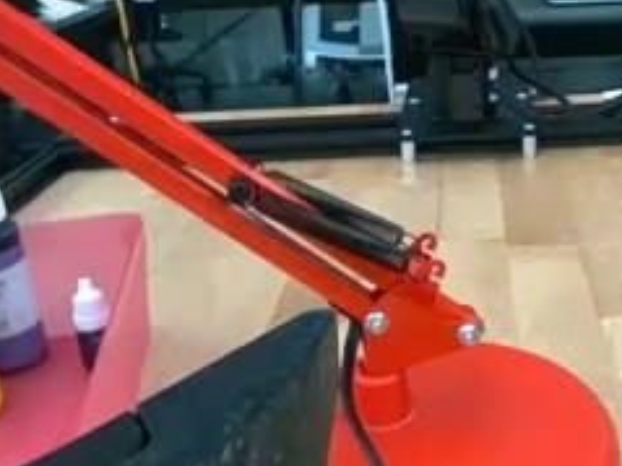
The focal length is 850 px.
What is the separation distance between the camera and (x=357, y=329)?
0.332 m

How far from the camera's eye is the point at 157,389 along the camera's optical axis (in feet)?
1.481

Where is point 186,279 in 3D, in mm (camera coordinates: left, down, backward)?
(76, 29, -567)

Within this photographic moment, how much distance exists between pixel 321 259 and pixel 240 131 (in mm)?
538

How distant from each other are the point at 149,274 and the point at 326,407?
0.495m

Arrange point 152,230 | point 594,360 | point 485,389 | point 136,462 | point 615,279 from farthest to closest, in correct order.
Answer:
point 152,230 → point 615,279 → point 594,360 → point 485,389 → point 136,462

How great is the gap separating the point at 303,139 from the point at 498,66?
194 mm

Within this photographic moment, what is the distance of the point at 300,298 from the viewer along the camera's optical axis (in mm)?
525

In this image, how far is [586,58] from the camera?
105.4 centimetres

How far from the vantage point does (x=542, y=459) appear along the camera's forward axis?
31.4 cm

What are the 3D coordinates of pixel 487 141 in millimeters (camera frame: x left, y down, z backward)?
(-160, -82, -744)

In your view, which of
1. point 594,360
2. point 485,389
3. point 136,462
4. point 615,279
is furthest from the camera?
point 615,279

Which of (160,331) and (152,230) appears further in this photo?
(152,230)

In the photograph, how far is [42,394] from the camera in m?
0.460

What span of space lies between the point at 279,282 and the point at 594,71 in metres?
0.662

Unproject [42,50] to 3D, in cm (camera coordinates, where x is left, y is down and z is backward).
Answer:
(8.6, -6.0, -29.6)

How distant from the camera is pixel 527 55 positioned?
0.742 meters

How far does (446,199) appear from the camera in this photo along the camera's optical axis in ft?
2.139

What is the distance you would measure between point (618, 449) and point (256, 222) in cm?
16.7

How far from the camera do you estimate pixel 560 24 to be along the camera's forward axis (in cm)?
103.5

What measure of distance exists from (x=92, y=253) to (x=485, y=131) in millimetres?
383

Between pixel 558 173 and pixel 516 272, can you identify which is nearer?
pixel 516 272

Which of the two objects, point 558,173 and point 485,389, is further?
point 558,173
